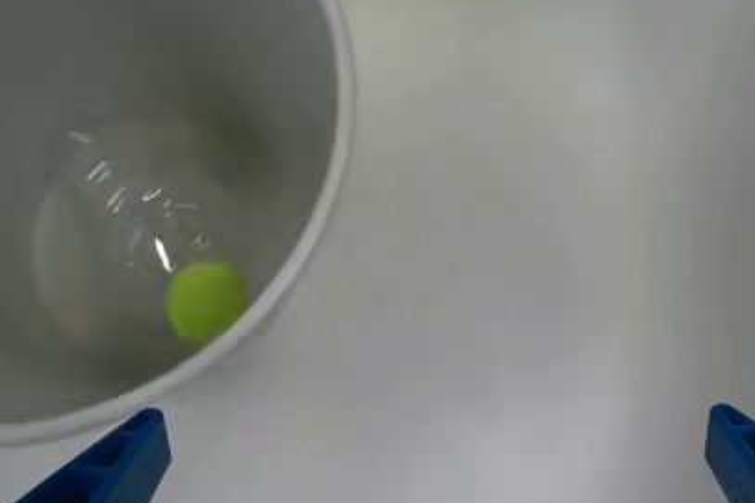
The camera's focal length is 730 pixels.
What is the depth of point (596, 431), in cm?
44.9
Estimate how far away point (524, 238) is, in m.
0.47
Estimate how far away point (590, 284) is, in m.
0.47
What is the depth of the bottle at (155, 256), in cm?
44.7
